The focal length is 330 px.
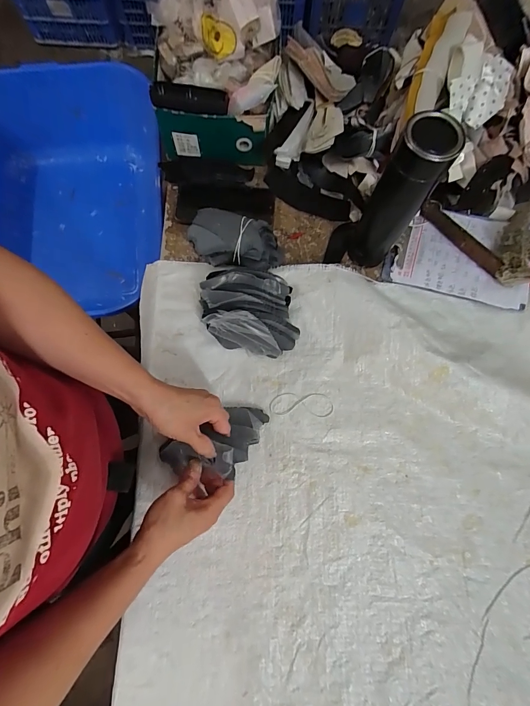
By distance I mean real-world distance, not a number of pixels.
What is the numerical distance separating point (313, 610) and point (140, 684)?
0.736ft

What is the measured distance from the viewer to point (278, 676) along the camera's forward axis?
1.336 ft

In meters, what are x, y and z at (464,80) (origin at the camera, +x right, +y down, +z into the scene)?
(0.279, -0.382, 0.468)

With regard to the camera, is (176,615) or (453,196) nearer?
(176,615)

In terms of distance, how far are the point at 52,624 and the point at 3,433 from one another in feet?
0.633

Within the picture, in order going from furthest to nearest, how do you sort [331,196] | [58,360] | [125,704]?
[331,196] → [125,704] → [58,360]

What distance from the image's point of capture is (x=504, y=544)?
456 millimetres

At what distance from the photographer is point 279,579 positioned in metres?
0.436

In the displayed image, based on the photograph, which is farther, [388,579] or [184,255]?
[184,255]

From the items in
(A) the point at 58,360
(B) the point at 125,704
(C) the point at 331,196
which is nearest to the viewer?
(A) the point at 58,360

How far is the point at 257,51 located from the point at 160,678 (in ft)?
2.991

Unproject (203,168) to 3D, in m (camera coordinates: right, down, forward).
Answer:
(-0.107, -0.325, 0.586)

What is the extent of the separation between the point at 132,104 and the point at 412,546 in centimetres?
105.5

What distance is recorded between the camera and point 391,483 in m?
0.471

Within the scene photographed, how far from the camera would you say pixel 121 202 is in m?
0.848

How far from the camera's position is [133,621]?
41.6cm

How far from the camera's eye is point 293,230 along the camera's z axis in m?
0.569

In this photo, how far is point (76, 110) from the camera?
80.9 centimetres

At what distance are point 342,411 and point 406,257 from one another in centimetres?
27.8

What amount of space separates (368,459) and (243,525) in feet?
0.642

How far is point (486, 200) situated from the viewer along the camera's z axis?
56.0 centimetres

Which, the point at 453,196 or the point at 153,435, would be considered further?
the point at 453,196

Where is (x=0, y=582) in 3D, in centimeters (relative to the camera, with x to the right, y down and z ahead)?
(-14.5, 12.6, 18.2)
